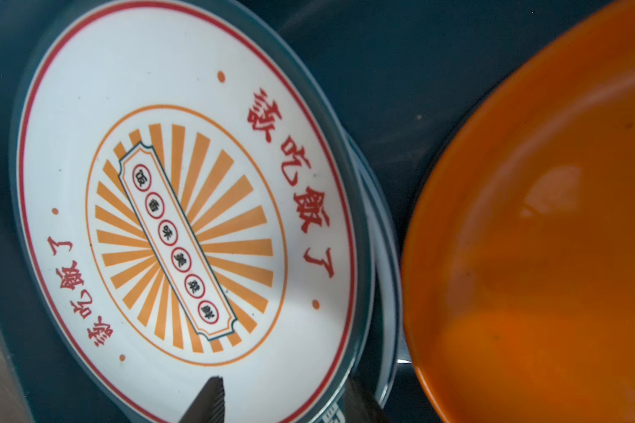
Q1. I need to line up with the orange plate at (548, 272). How far sideways?
A1. 9 centimetres to the right.

Q2. Say the depth of the orange plate at (548, 272).
A2. 9 centimetres.

